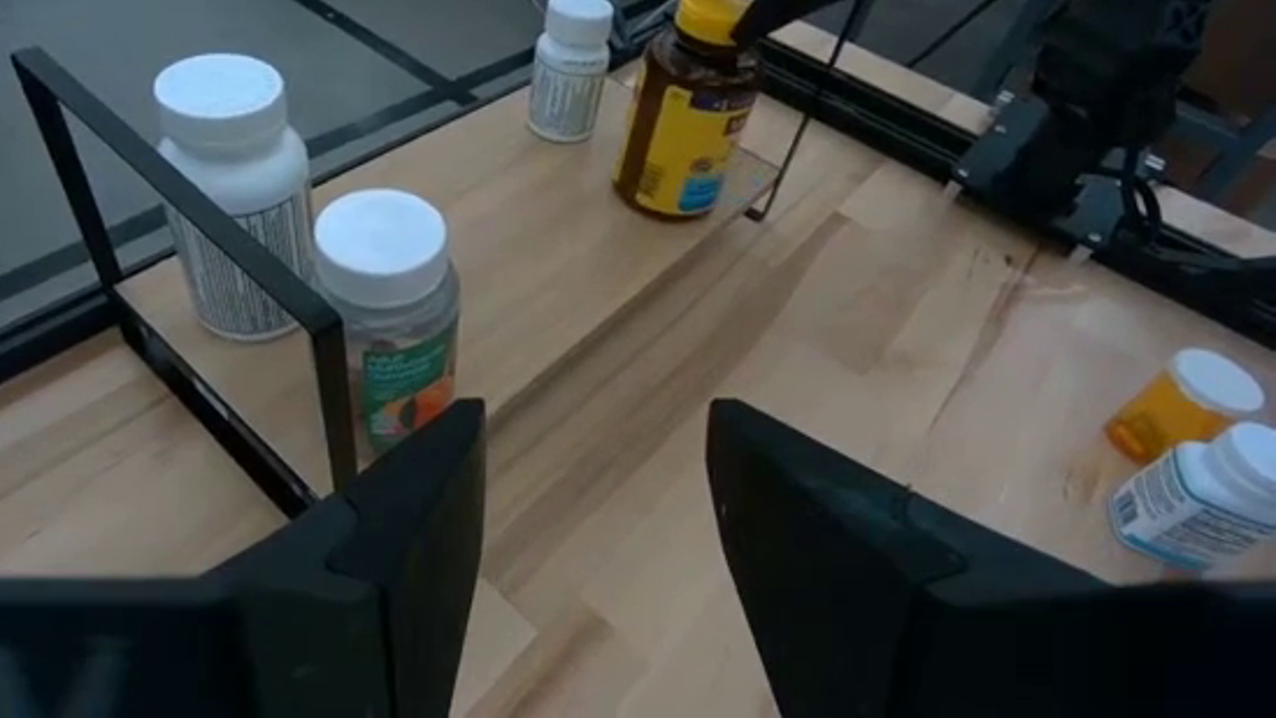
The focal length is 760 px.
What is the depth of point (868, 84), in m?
0.74
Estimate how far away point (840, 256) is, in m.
0.58
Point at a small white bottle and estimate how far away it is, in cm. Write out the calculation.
Location: (570, 61)
Endpoints: (535, 61), (607, 71)
Span in pixels = sqrt((607 - 535)^2 + (71 - 61)^2) = 73 px
Physical span ≈ 4.9 cm
Depth = focal length * physical span / span in pixels = 760 * 4.9 / 73 = 51.0 cm
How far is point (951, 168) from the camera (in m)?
0.66
